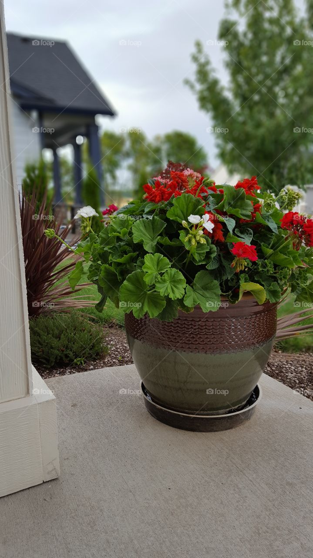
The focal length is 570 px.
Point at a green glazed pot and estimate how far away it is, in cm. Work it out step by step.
Pixel: (203, 355)
Endpoints: (137, 369), (274, 339)
Size in pixels = √((274 - 137)² + (369 - 339)²) = 140 px
Real size ≈ 38.8 cm
Distance from the camera = focal length × real size / size in pixels = 570 × 38.8 / 140 = 158.0 cm
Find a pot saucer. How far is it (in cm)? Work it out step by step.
Pixel: (202, 418)
Endpoints: (152, 415), (253, 413)
Size in pixels = √((253 - 152)² + (415 - 413)²) = 101 px
Real size ≈ 29.2 cm
Distance from the camera = focal length × real size / size in pixels = 570 × 29.2 / 101 = 164.8 cm
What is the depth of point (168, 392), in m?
1.609
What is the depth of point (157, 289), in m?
1.473
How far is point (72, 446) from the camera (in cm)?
159.0
